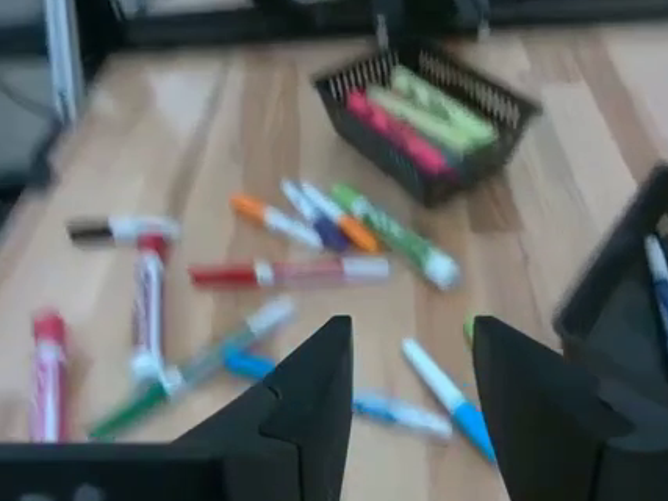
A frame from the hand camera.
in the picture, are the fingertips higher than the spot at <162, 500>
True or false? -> True.
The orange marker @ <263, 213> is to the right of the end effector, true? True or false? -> False.
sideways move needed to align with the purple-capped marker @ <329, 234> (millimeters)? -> Left 37 millimeters.
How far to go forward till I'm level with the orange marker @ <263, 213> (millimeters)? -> 266 millimeters.
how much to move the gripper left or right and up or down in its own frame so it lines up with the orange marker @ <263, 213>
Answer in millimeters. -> Left 87 millimeters and down 54 millimeters.
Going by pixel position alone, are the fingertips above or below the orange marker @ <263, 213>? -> Below.
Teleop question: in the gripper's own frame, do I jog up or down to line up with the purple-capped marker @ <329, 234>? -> Down.
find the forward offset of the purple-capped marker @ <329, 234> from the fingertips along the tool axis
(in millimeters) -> 245 millimeters.
